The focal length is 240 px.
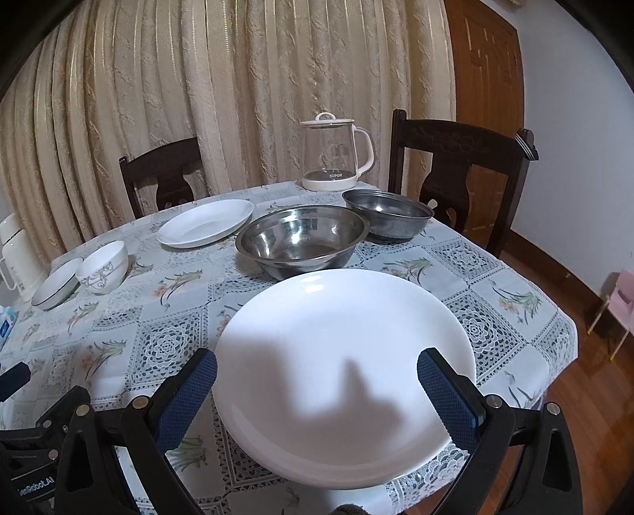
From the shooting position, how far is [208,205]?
50.3 cm

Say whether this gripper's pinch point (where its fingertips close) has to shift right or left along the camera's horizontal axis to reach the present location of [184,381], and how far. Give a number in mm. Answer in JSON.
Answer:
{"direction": "left", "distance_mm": 52}

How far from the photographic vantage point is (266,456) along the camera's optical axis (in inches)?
4.43

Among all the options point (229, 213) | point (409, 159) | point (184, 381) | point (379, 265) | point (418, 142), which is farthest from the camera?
point (409, 159)

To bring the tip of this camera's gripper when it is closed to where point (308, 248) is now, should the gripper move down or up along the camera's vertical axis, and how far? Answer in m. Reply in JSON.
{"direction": "up", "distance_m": 0.079}

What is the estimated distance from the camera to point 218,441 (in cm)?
14.0

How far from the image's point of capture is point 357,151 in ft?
1.998

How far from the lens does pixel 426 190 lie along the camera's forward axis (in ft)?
1.936

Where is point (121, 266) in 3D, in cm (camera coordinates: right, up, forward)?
(-32.2, 2.0, 30.3)

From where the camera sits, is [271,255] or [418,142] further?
[418,142]

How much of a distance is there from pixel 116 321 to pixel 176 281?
111mm

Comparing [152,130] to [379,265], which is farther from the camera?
[152,130]

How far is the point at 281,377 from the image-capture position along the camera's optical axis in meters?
0.184

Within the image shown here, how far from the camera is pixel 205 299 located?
0.274m

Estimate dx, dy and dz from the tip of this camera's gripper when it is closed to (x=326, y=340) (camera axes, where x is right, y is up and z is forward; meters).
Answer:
(0.006, -0.018, 0.083)

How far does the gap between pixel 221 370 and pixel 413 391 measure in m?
0.146

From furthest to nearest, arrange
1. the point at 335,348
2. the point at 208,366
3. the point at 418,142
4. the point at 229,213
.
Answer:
the point at 418,142, the point at 229,213, the point at 335,348, the point at 208,366

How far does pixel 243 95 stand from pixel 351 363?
87.2 centimetres

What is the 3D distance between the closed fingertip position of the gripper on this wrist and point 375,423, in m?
0.078

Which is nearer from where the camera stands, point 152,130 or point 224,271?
point 224,271

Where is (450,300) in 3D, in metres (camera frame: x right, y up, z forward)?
(0.148, -0.025, 0.246)

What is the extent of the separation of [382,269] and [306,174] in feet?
1.423

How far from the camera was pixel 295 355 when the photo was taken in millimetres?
201

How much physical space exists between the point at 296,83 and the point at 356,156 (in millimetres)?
468

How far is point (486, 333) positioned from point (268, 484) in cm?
23.6

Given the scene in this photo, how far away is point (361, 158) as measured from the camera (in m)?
0.627

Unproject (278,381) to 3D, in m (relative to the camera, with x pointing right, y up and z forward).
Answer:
(-0.032, -0.082, 0.181)
